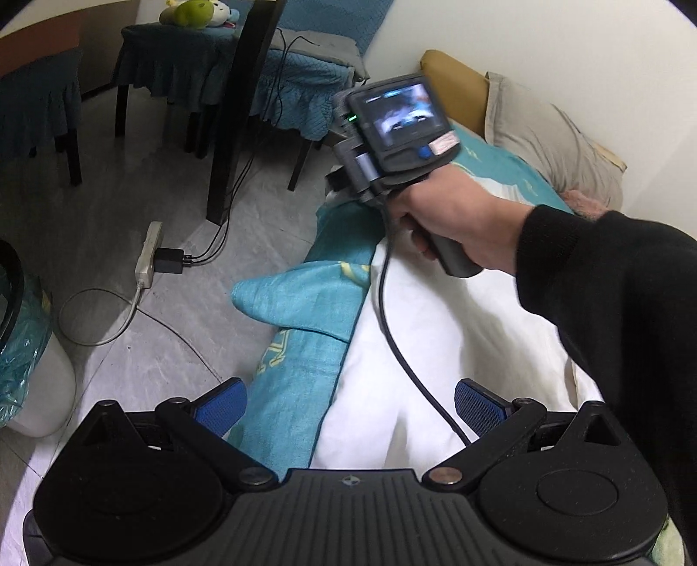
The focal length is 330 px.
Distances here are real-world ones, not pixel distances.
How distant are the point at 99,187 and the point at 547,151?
1427 mm

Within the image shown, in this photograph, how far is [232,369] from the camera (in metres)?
0.632

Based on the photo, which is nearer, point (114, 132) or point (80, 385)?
point (80, 385)

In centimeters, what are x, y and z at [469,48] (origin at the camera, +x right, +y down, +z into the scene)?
(43.2, -94.0, 86.7)

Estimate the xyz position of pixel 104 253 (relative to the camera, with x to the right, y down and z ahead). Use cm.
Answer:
(-62.6, -12.5, 63.9)

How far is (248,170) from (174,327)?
0.625 metres

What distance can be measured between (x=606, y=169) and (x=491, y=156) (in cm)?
60.0

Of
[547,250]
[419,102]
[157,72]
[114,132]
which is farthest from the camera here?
[114,132]

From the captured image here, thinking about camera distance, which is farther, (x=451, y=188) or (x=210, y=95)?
(x=210, y=95)

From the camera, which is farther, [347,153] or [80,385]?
[80,385]

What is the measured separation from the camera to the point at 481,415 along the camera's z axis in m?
0.110

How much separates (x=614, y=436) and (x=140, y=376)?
2.296 ft

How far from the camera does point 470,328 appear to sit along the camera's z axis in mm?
292

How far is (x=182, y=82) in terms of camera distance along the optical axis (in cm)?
73.3

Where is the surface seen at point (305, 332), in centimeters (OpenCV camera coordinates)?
(-4.1, 2.6, 28.5)

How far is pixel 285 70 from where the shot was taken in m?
0.693

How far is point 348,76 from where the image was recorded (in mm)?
756

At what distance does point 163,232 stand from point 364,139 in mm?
735

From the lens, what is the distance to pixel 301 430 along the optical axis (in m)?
0.217

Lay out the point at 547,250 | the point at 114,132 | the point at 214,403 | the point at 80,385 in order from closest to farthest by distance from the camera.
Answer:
the point at 214,403, the point at 547,250, the point at 80,385, the point at 114,132

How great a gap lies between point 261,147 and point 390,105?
1.062 meters

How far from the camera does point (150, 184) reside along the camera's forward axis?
0.815 meters

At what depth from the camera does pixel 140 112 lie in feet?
3.283
